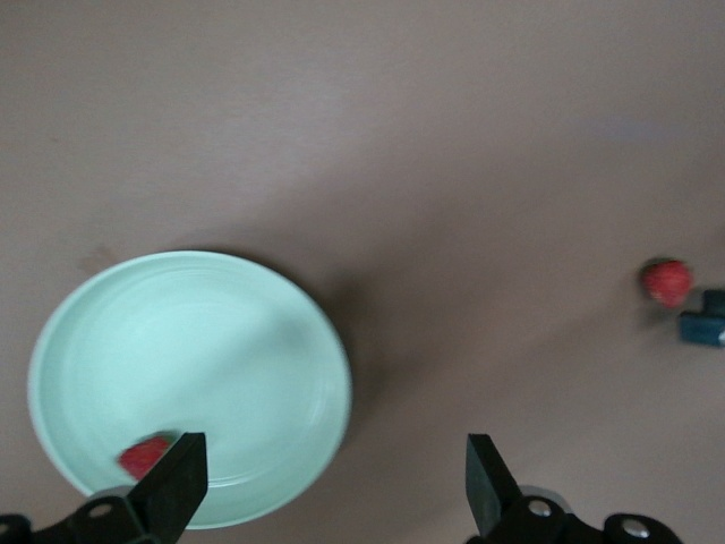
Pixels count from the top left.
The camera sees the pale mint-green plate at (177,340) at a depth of 0.296 m.
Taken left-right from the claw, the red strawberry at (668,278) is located 0.232 m to the right.
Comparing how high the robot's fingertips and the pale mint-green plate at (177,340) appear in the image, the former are lower.
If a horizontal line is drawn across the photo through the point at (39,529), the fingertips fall above it.
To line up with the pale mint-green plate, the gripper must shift left.
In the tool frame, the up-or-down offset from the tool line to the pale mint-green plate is 0.007 m up.
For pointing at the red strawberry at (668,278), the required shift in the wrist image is up.
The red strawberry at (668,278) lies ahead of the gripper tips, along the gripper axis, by 0.160 m.
